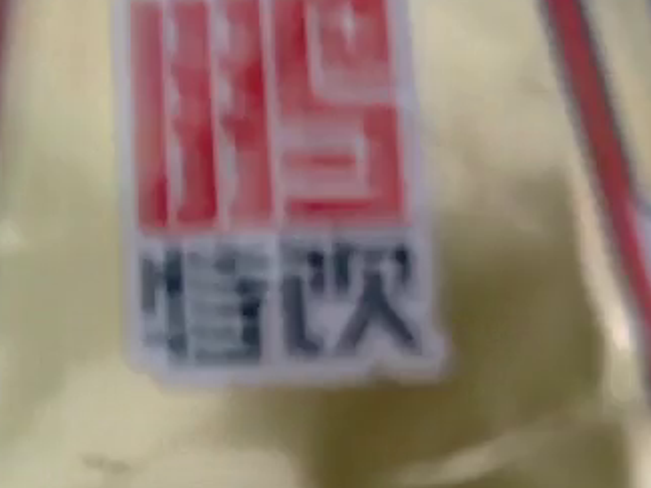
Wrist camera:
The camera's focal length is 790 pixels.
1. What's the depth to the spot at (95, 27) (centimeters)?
6.7 cm.
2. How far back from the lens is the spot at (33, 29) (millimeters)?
69 mm.
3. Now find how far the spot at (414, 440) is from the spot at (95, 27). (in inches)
1.7 in.
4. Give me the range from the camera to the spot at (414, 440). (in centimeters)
6.0 cm.
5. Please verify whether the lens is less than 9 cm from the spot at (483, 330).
Yes.
